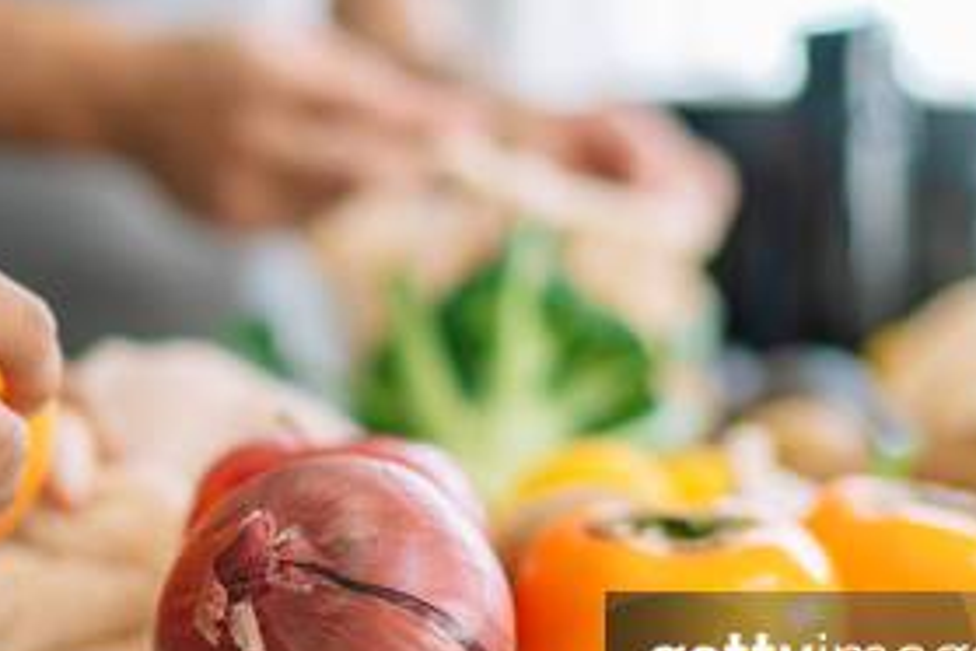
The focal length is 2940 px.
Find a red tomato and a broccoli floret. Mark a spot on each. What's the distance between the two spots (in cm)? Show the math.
Red tomato: at (358, 449), depth ≈ 71.3 cm
Broccoli floret: at (505, 365), depth ≈ 100.1 cm
Offset in the image plane ≈ 5.3 cm
Depth offset = 100.1 − 71.3 = 28.8 cm
Straight-line distance = √(offset in the image plane² + depth offset²) = √(5.3² + 28.8²) = 29.3 cm
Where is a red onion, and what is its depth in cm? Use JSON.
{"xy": [344, 614], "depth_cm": 64.1}
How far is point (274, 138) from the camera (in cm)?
106.1
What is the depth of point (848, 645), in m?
0.728
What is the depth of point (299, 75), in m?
1.045
